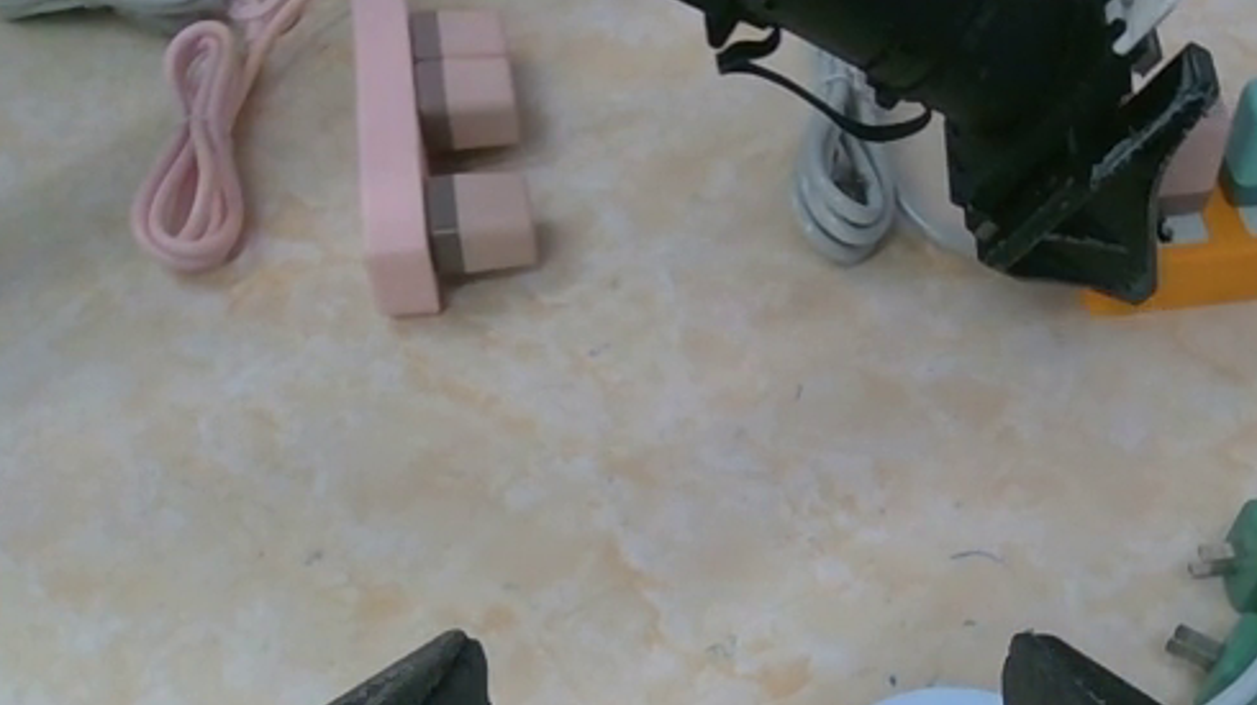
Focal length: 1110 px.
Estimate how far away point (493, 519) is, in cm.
44.1
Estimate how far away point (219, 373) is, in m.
0.496
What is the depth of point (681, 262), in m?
0.504
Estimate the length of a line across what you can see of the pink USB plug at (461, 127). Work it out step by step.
True size ≈ 7.5 cm
Edges: (359, 139), (517, 122)
Apparent size = sqrt((517 - 359)^2 + (139 - 122)^2) = 159 px
